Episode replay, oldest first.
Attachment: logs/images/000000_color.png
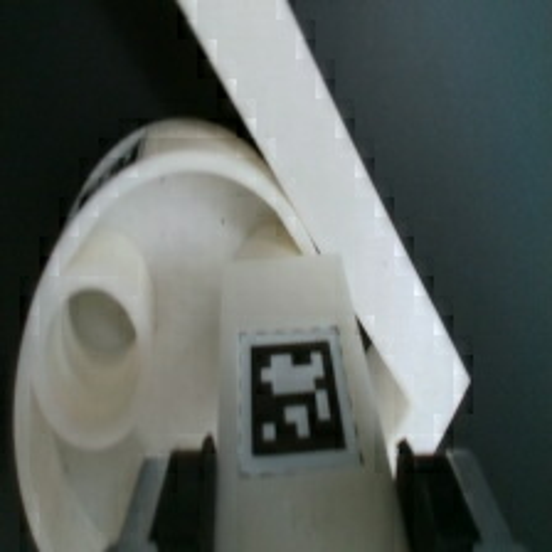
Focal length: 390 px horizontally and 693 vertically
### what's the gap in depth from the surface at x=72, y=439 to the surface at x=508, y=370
0.073 metres, approximately.

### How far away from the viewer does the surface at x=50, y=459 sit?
About 0.134 metres from the camera.

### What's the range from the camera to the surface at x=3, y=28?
Depth: 0.114 metres.

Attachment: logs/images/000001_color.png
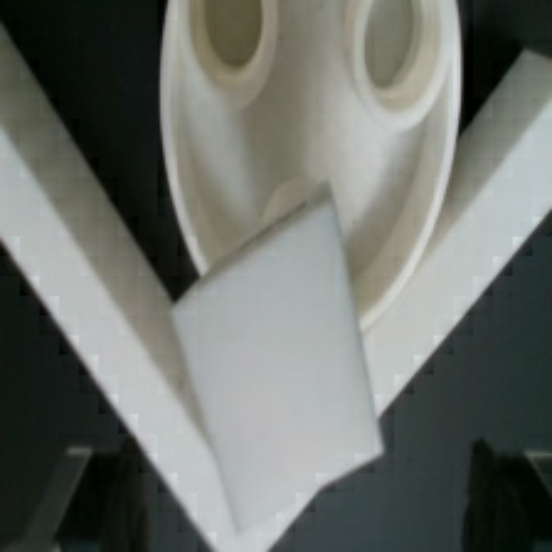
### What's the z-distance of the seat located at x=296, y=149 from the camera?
About 0.159 metres.

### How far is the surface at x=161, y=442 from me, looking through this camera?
Roughly 0.163 metres from the viewpoint.

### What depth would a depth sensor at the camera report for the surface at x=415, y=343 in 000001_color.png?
I'd estimate 0.150 metres.

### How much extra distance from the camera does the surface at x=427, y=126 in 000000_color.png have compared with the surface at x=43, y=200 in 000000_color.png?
The surface at x=427, y=126 in 000000_color.png is 0.032 metres farther back.

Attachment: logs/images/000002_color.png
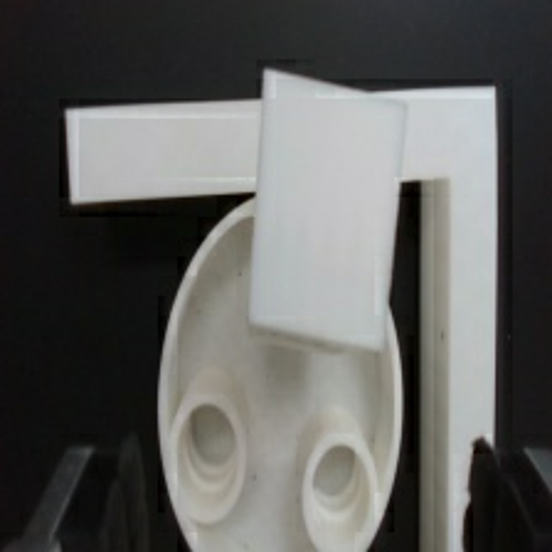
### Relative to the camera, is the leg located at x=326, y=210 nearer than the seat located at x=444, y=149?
yes

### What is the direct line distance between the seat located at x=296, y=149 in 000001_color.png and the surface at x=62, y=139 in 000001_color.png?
About 0.096 metres.

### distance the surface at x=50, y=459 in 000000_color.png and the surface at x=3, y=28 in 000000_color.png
Looks like 0.079 metres.

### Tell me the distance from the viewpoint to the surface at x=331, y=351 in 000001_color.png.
Close to 0.080 metres.

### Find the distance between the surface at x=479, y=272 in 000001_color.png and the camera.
That's 0.143 metres.

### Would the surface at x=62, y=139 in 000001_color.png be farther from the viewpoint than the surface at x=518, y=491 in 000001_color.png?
yes

